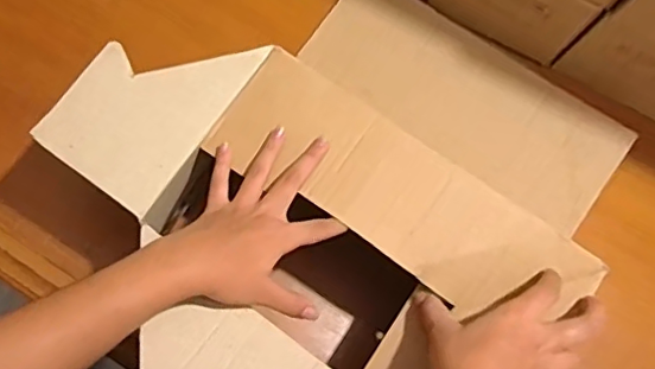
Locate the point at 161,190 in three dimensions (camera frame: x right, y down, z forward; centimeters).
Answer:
(-13.0, 0.5, 50.5)

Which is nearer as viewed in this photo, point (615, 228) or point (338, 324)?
point (338, 324)

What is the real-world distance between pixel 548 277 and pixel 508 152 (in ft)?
0.628

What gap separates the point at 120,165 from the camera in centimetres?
50.0

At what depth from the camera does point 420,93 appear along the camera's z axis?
721 mm

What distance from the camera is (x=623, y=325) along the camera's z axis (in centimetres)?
67.2

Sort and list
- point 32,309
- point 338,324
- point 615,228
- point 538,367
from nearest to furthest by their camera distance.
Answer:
point 32,309
point 538,367
point 338,324
point 615,228

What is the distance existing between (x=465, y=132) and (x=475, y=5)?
4.96 inches

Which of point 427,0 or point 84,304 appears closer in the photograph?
point 84,304

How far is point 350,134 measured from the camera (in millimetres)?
555

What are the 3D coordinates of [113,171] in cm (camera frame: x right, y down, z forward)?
(-16.7, -1.0, 49.6)

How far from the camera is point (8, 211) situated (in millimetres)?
579

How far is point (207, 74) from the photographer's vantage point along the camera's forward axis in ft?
1.786

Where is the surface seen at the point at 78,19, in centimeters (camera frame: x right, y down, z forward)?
(-26.0, -17.3, 66.6)

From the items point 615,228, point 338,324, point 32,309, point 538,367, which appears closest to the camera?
point 32,309

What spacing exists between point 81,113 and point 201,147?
0.326ft

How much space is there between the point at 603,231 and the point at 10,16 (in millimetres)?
620

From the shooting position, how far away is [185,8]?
72.3 cm

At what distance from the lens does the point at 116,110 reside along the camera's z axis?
1.674ft

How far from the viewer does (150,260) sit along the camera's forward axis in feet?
1.393

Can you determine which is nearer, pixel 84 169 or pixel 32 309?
pixel 32 309

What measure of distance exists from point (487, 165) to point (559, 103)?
0.097 m

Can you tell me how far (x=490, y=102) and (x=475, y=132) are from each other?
3.6 centimetres
